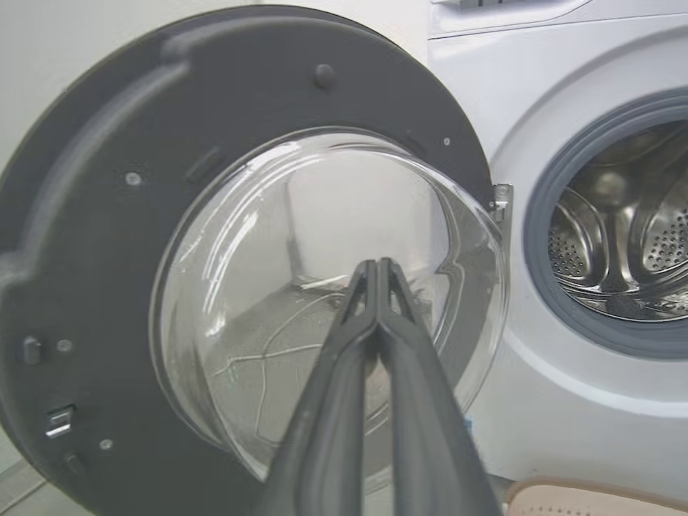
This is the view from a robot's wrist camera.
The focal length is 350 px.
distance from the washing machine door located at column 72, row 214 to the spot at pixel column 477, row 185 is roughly 35.8 cm
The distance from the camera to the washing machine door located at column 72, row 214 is 20.8 cm.
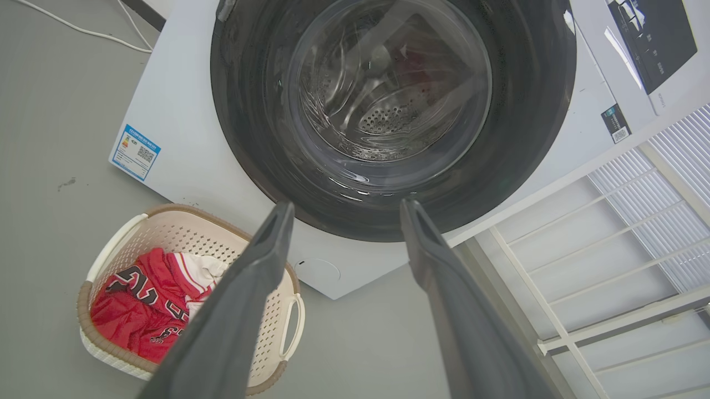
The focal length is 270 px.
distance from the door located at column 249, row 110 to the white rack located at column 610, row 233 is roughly 200.0 cm
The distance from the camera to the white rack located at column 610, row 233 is 149.9 cm.
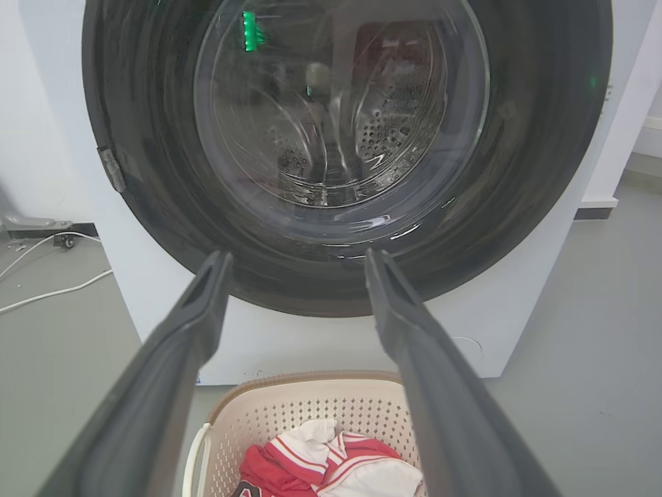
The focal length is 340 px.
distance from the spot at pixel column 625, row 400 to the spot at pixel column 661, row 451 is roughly 9.5 cm
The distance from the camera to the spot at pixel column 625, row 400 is 62.9 cm.
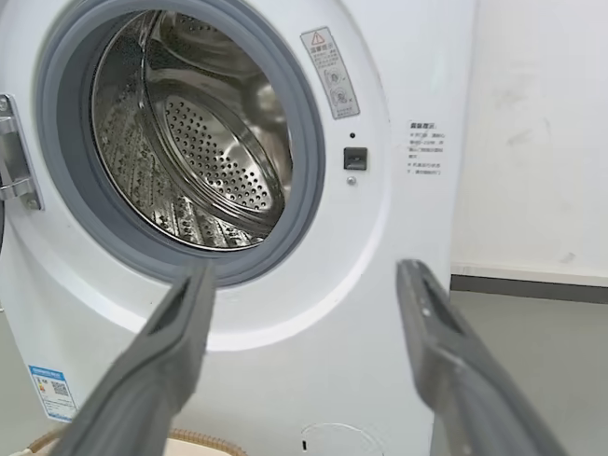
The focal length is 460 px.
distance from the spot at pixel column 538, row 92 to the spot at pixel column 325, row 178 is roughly 65.7 cm
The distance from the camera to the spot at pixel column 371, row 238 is 47.5 cm.
